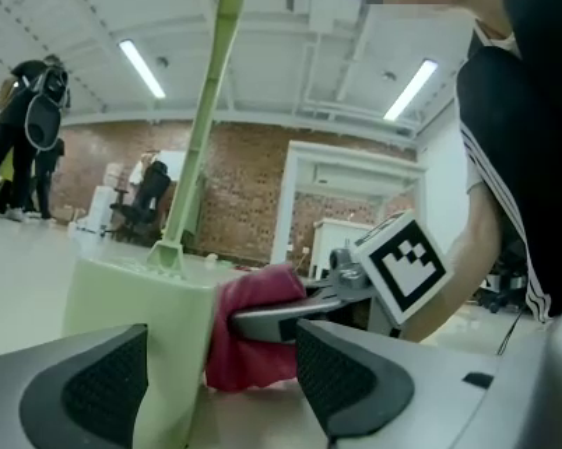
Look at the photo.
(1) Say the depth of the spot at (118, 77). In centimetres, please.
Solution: roughly 269.1 centimetres
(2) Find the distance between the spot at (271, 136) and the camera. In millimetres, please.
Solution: roughly 3592 millimetres
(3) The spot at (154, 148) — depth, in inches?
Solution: roughly 131.4 inches
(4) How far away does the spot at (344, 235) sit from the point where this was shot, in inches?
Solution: roughly 114.1 inches
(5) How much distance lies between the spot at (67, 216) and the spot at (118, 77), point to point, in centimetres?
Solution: roughly 281.4 centimetres
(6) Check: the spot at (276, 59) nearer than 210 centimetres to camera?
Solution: no
